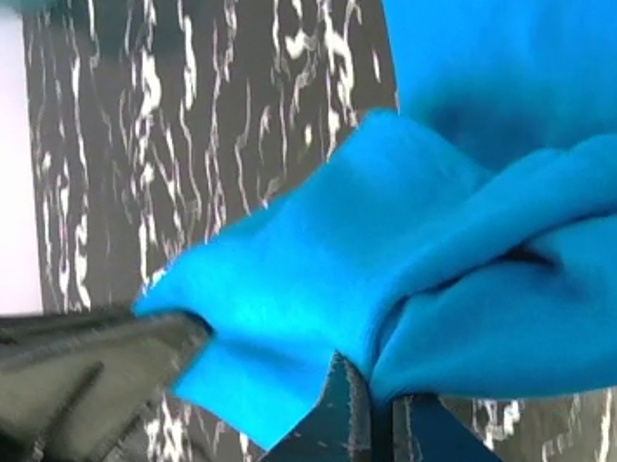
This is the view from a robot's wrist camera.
distance camera to the spot at 72,414:
9.1 inches
depth reading for the spot at 63,108:
24.1 inches
lens-to-spot at 605,459 distance:
9.6 inches
distance from camera to the spot at 165,376:
9.2 inches
additional distance the spot at 167,235 beyond the spot at 593,37:
10.8 inches
the spot at 270,308 / the spot at 63,108 distance:
19.0 inches
distance from camera to the spot at 270,308:
7.4 inches
